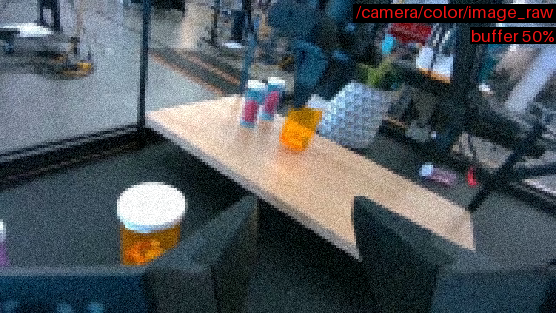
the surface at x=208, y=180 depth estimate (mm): 373
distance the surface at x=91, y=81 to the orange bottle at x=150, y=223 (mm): 2161
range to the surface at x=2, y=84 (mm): 1595
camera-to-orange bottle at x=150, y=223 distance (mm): 179
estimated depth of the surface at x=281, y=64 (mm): 2377
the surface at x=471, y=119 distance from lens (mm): 597
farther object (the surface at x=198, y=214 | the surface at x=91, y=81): surface at x=91, y=81
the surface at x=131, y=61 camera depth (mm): 2320
